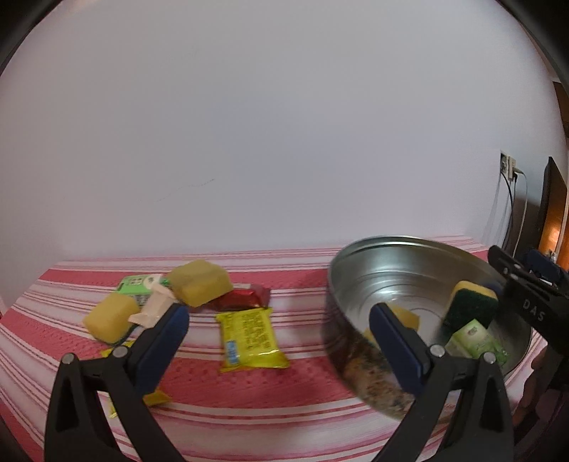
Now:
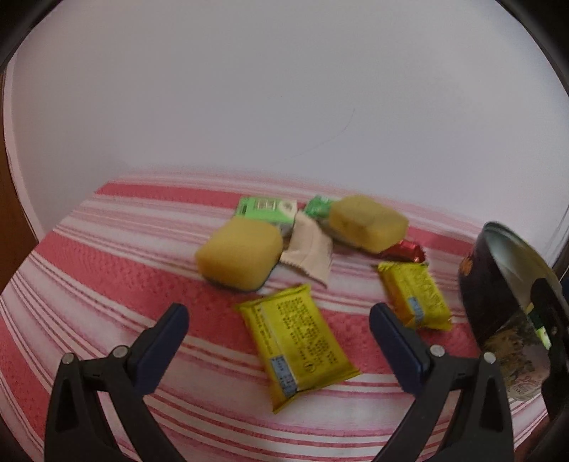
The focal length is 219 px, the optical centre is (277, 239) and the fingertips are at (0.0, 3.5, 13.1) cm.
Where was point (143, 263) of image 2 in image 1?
[64, 330]
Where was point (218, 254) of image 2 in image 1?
[94, 319]
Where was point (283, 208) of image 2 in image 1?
[147, 282]
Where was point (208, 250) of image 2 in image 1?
[90, 317]
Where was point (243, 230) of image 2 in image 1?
[111, 301]
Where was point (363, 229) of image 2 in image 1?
[181, 289]
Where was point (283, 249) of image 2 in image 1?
[135, 313]
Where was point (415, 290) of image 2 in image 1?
[239, 334]
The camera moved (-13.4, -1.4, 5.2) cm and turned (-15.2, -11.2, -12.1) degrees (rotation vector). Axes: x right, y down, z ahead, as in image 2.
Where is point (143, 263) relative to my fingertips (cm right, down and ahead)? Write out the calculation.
In image 1: (64, 330)
Lens distortion: too large to triangulate
Depth by eye ≈ 19.0 cm
Right of the camera ≈ -13.5 cm
Down from the camera ≈ 2.5 cm
Offset = (right, down, depth) - fingertips = (-13.5, 2.5, 19.0) - (0.0, 3.5, 13.1) = (-13.5, -1.0, 5.9) cm
Between the fingers? no
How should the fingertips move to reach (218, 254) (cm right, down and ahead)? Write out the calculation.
In image 1: (94, 319)
Lens distortion: too large to triangulate
Depth by eye ≈ 16.9 cm
Right of the camera ≈ -4.7 cm
Down from the camera ≈ 1.2 cm
Offset = (right, down, depth) - fingertips = (-4.7, 1.2, 16.9) - (0.0, 3.5, 13.1) = (-4.7, -2.3, 3.8) cm
Between the fingers? no
